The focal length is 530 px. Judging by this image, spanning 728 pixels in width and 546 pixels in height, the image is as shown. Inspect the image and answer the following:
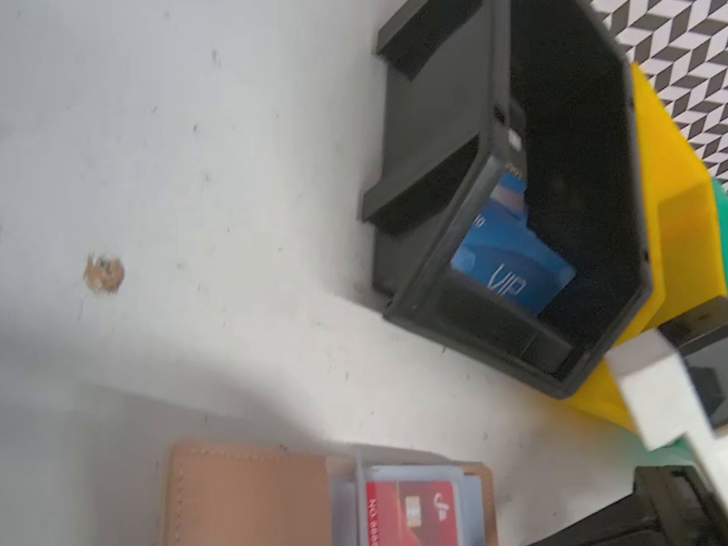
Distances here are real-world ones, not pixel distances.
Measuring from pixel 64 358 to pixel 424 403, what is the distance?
5.68 inches

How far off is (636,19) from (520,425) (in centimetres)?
45.5

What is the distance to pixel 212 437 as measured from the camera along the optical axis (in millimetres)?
176

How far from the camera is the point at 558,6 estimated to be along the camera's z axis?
0.292 m

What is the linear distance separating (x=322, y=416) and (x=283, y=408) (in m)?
0.017

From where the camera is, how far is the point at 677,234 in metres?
0.368

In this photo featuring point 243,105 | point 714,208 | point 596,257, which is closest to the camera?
point 243,105

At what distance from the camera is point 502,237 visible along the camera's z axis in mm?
236

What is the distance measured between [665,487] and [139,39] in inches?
10.16

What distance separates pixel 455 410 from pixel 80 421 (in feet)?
0.531

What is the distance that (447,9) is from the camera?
0.880ft

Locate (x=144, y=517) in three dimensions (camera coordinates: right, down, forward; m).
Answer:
(-0.065, 0.069, 0.154)

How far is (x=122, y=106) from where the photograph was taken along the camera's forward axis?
200 mm

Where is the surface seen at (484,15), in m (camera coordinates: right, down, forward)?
(0.049, -0.091, 0.227)

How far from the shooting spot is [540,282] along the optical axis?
0.258m

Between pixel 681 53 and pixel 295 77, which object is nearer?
pixel 295 77

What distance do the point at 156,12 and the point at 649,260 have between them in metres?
0.232

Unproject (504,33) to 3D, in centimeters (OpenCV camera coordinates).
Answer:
(5.6, -8.3, 22.0)

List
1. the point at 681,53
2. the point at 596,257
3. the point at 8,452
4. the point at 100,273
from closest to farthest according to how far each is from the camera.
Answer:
the point at 8,452
the point at 100,273
the point at 596,257
the point at 681,53

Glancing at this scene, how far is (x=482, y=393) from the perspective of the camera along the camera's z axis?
27.1 cm

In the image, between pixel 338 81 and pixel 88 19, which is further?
pixel 338 81

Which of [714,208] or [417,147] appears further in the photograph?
[714,208]

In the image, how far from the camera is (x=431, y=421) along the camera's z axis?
0.787 feet
